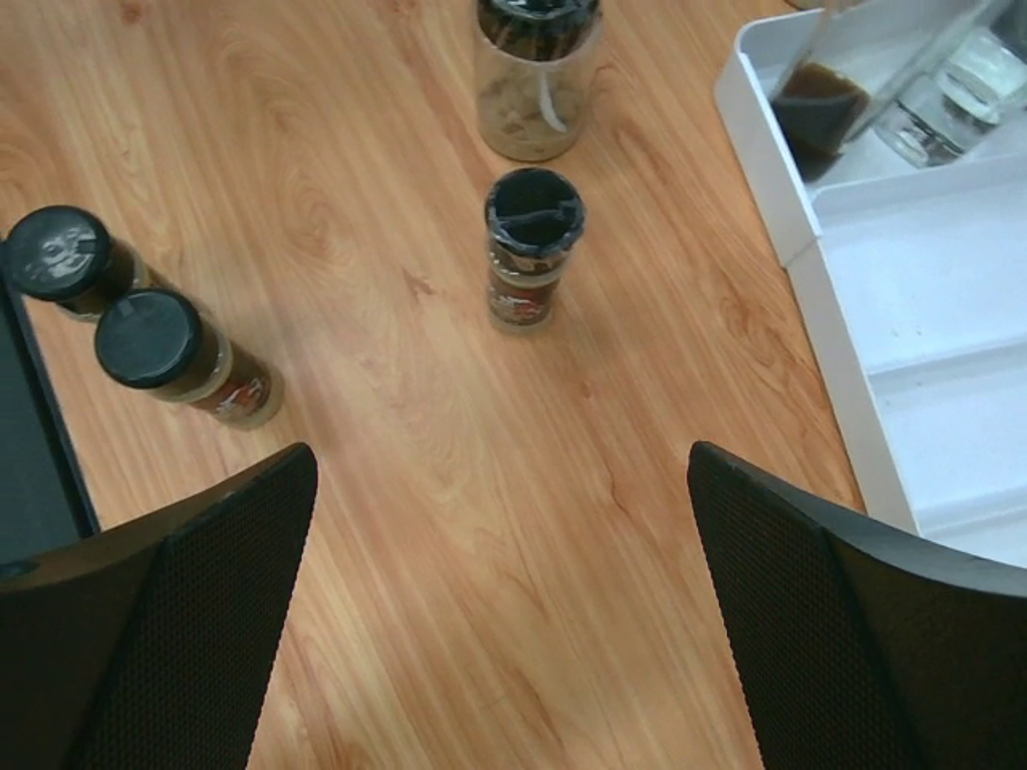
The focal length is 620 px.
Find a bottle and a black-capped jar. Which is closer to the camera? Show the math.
Bottle: pixel (536, 47), depth ≈ 28.3 cm
Black-capped jar: pixel (61, 260), depth ≈ 24.1 cm
Compare the depths: 24.1 < 28.3
Closer: black-capped jar
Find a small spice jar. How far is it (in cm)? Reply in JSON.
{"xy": [158, 345], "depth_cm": 23.3}
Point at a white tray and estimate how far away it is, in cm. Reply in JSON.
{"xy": [904, 260], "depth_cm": 36.1}
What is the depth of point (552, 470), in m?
0.332
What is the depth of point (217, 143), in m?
0.372
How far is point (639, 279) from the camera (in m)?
0.359
